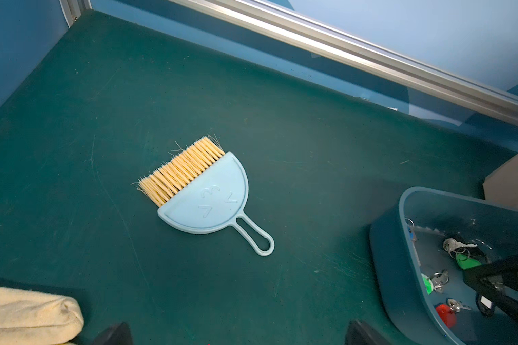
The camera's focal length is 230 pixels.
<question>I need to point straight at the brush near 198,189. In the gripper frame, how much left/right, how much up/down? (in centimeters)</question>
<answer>4.6 cm to the left and 2.6 cm down</answer>
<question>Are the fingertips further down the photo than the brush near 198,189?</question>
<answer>yes</answer>
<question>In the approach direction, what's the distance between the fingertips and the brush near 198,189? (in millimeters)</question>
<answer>172 mm</answer>
